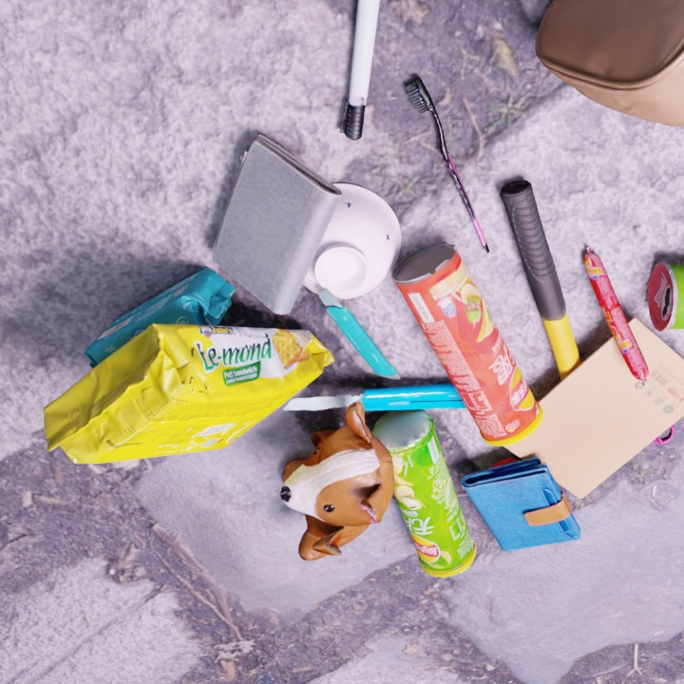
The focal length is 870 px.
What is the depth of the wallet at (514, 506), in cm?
101.2
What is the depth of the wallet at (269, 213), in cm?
78.5
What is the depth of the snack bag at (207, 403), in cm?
80.3
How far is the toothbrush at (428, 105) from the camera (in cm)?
81.6
